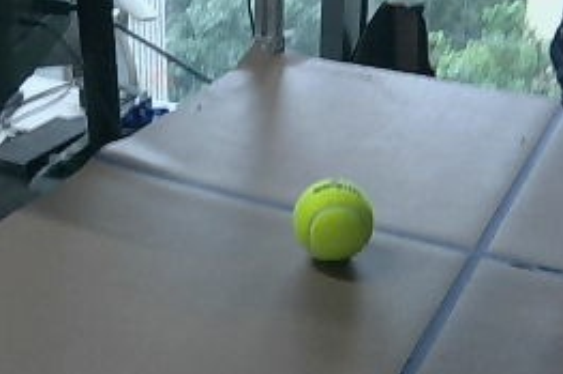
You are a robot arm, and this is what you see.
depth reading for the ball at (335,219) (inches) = 32
